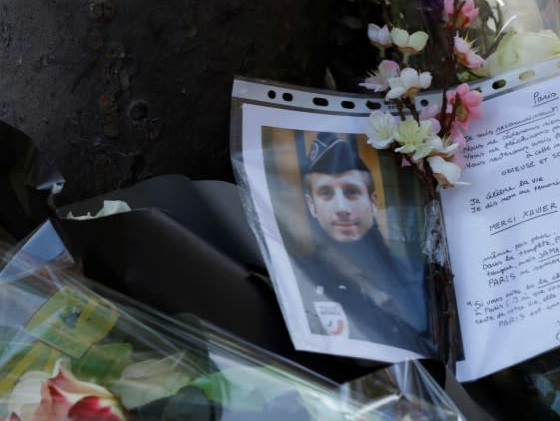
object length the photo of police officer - 6.3 inches
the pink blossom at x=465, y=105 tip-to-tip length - 1.4 inches
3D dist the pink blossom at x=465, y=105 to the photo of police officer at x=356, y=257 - 5.5 inches
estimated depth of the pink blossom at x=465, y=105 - 43.4 inches
